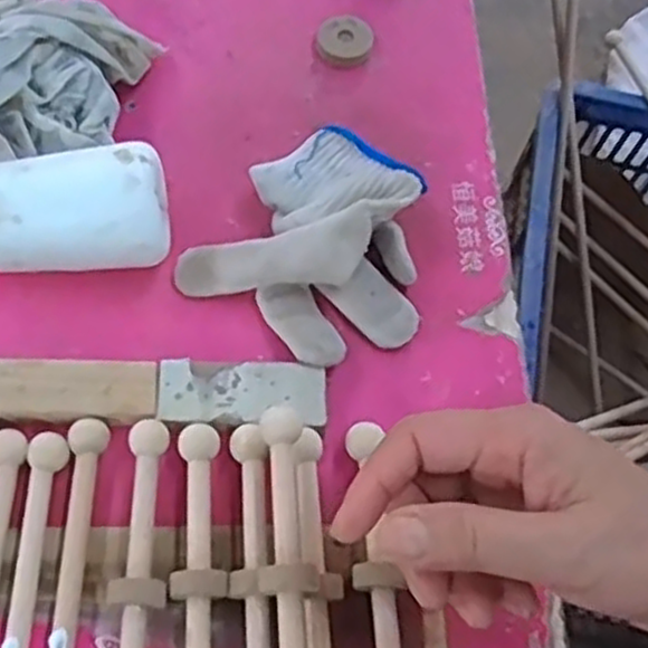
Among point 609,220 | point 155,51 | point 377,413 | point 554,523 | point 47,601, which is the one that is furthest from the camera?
point 609,220

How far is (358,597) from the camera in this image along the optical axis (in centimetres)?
38.1

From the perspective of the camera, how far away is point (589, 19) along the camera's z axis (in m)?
1.461

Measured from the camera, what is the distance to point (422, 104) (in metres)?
0.513

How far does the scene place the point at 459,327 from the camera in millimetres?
450

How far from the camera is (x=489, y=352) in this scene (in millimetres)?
445

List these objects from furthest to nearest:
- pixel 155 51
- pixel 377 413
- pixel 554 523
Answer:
pixel 155 51
pixel 377 413
pixel 554 523

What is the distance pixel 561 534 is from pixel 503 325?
17.5 cm

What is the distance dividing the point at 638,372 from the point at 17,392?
912 mm

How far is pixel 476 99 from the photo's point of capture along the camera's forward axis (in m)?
0.513

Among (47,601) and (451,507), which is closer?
(451,507)

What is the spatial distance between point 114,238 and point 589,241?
68.6cm

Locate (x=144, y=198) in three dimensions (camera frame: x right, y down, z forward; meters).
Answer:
(-0.087, -0.061, 0.405)

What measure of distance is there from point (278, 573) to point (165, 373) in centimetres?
11.5

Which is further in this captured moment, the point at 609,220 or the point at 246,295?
the point at 609,220

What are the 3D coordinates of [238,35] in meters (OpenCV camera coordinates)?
(-0.054, -0.181, 0.519)

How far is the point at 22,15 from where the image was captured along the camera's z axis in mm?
442

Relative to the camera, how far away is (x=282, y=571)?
354mm

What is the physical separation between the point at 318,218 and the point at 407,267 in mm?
57

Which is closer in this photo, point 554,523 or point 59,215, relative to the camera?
point 554,523

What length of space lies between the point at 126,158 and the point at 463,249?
7.51 inches

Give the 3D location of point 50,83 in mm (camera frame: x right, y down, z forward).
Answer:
(-150, -132, 451)

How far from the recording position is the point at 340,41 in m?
0.517
